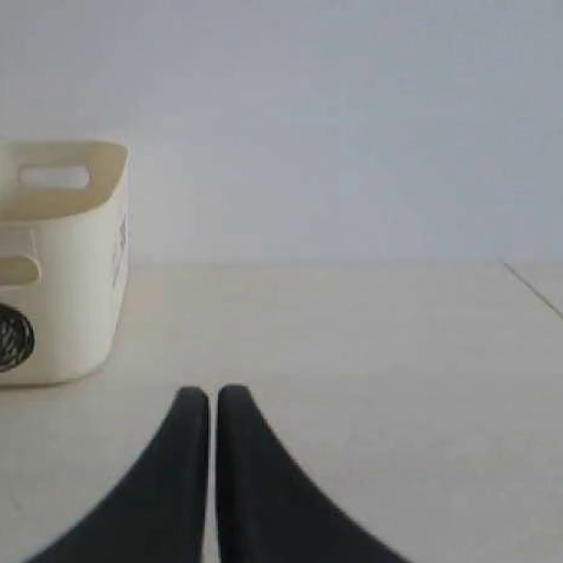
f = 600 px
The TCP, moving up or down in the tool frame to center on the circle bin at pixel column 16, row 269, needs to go 92 mm down.
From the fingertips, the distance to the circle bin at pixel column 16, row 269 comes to 382 mm.
